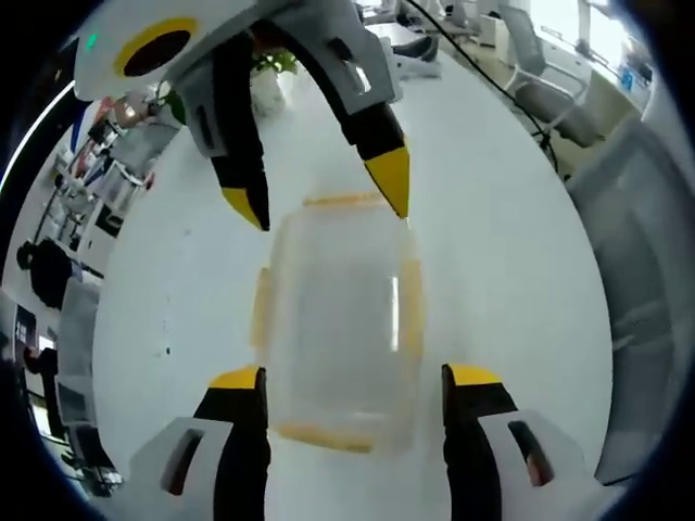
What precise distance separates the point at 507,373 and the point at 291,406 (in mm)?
211

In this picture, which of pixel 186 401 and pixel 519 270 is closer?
pixel 519 270

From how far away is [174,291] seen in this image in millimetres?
298

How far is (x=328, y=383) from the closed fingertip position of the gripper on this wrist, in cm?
9.9

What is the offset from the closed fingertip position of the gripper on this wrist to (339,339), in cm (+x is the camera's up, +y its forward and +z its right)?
(-2.3, 8.8, -1.1)

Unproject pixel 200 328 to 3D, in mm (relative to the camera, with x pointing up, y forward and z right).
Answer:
(-91, 256, -209)

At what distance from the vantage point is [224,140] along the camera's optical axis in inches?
3.96

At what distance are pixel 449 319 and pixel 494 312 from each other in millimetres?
47

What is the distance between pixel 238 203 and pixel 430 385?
21.2 centimetres

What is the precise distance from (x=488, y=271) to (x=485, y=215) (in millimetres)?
68

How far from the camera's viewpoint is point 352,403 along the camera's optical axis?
183 millimetres

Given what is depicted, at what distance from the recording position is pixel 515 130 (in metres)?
0.27

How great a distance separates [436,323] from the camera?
0.20m

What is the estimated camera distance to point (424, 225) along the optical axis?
0.785ft

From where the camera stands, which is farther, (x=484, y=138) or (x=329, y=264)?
(x=484, y=138)

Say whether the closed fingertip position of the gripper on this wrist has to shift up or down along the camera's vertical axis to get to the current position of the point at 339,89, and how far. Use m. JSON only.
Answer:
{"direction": "up", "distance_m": 0.117}

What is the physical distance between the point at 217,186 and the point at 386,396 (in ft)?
1.46

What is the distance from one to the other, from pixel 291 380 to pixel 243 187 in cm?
18.3

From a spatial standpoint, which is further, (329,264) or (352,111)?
(329,264)

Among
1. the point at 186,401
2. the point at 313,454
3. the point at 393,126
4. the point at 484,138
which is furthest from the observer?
the point at 484,138

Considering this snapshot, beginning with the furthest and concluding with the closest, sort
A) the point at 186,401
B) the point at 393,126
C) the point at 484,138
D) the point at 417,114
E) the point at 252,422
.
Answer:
the point at 417,114, the point at 484,138, the point at 186,401, the point at 393,126, the point at 252,422

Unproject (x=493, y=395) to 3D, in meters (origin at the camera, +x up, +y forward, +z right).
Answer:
(-0.050, 0.064, 0.053)

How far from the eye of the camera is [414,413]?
6.59 inches

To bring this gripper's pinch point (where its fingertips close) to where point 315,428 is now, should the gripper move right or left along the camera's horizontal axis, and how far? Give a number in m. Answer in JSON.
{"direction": "left", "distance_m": 0.034}

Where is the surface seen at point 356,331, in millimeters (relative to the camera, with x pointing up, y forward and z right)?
(-66, 211, 3)

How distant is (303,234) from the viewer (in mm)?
272

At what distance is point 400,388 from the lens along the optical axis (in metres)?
0.18
